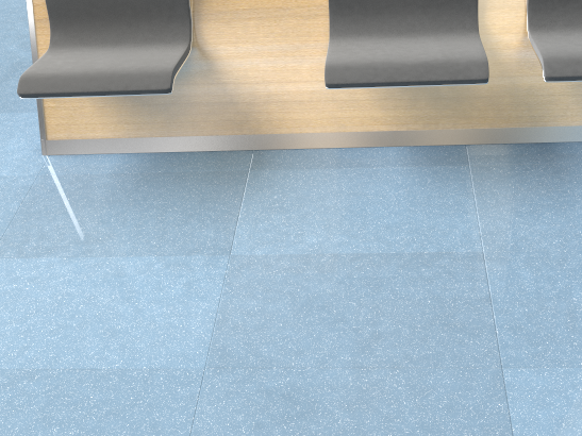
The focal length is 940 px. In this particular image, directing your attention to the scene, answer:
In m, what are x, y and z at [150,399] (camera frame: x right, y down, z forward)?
(-0.34, 0.44, 2.31)

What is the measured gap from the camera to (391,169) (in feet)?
10.3

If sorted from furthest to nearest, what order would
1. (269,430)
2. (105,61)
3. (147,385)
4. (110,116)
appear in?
(110,116) → (105,61) → (147,385) → (269,430)

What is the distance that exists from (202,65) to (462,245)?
44.7 inches

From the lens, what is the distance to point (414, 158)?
3190 millimetres

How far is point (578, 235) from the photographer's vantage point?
275cm

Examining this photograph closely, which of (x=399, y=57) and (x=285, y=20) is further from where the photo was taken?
(x=285, y=20)

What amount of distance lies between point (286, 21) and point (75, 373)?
1437 millimetres

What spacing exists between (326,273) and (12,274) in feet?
3.05

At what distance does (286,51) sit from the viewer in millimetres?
3231

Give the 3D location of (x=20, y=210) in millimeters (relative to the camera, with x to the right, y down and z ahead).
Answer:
(-885, -26, 3095)

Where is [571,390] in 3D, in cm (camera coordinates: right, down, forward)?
(66, 41, 223)

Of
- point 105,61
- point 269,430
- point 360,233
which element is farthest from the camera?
point 105,61

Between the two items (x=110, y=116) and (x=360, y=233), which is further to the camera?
(x=110, y=116)

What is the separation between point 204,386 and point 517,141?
1494mm

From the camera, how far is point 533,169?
10.1ft

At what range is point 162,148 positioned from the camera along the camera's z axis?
11.0 feet

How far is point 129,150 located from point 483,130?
1244 mm

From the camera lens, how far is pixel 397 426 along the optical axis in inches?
85.5

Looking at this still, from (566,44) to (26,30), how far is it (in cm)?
263

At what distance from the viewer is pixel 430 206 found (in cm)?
293

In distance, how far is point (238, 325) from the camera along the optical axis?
2.52m
